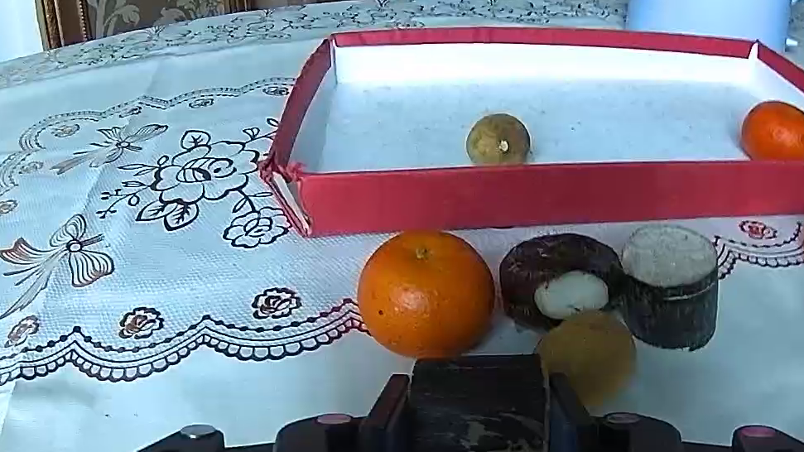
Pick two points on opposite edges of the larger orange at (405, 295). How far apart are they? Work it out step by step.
Physical span ~ 4.2 cm
Edge pixels: (357, 295), (493, 295)
Span in the image = 493 - 357 = 136 px
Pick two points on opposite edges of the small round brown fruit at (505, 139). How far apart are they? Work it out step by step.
Physical span ~ 3.0 cm
Edge pixels: (467, 139), (529, 139)
Span in the image = 529 - 467 = 62 px
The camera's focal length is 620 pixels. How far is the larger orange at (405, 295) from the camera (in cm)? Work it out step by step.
Distance = focal length * physical span / span in the image = 620 * 4.2 / 136 = 19.1 cm
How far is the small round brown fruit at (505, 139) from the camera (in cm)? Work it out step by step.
Distance = focal length * physical span / span in the image = 620 * 3.0 / 62 = 30.0 cm
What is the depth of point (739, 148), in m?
0.333
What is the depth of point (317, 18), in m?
0.568
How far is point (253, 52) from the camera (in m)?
0.468
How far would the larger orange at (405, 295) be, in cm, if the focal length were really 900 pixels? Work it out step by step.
Distance = focal length * physical span / span in the image = 900 * 4.2 / 136 = 27.8 cm
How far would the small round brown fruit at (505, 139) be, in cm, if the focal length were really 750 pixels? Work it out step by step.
Distance = focal length * physical span / span in the image = 750 * 3.0 / 62 = 36.3 cm
